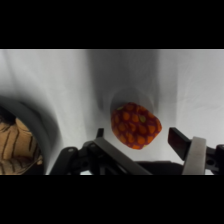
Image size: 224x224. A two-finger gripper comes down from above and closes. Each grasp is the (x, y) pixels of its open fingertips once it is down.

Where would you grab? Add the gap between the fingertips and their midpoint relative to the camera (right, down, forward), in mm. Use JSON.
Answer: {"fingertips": [[107, 134], [159, 107]], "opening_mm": 90, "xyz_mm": [31, 13, 187]}

